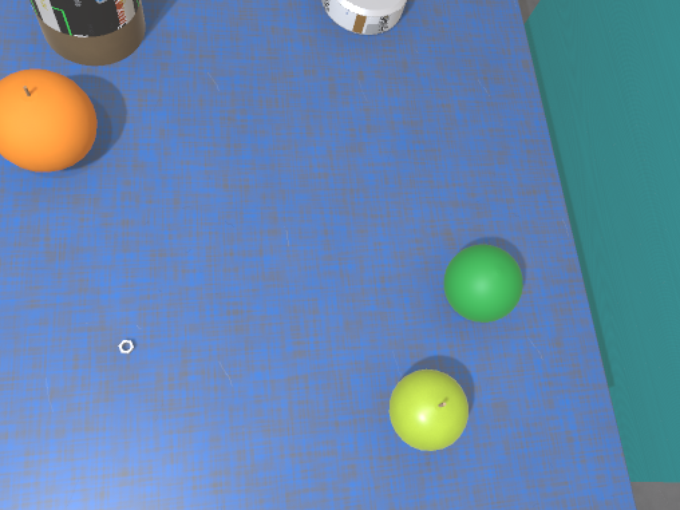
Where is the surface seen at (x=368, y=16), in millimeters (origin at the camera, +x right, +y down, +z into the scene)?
(28, -229, 598)

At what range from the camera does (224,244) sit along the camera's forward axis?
1.743ft

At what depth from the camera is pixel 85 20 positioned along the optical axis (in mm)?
510

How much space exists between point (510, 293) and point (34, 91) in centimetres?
39.2

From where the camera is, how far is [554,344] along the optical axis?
1.813ft

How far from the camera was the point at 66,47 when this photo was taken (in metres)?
0.54

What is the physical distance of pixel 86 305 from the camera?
0.50 m

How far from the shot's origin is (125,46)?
1.834 ft

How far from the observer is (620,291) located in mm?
977

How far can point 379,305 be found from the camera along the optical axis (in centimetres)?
53.7

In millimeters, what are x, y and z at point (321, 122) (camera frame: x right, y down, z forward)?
(-16, -124, 586)

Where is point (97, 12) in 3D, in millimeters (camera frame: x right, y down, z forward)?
(-193, -193, 505)

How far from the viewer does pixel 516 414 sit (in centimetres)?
52.6
